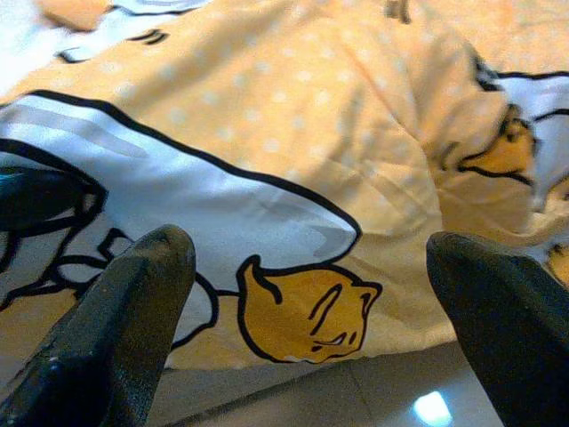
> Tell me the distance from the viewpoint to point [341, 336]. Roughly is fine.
About 32 cm
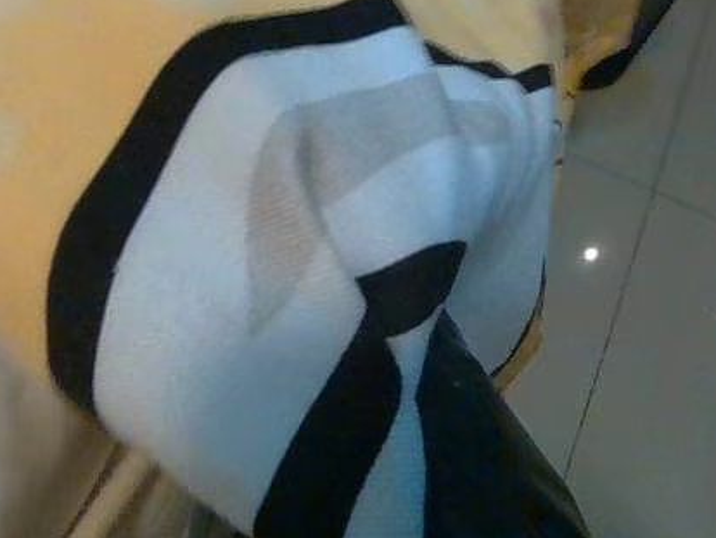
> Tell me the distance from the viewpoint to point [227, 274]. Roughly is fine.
About 6 cm
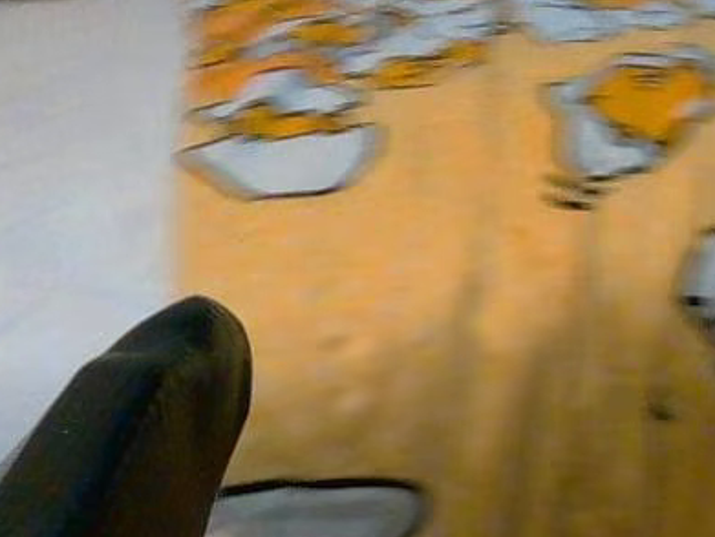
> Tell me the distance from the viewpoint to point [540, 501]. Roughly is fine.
About 40 cm
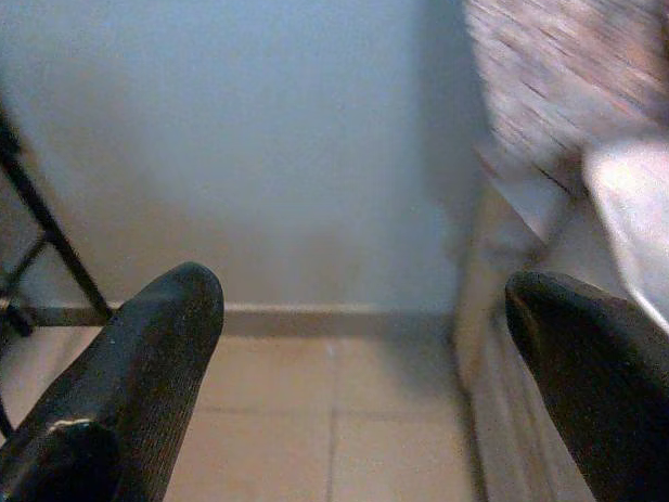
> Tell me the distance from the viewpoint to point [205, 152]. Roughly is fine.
About 65 cm
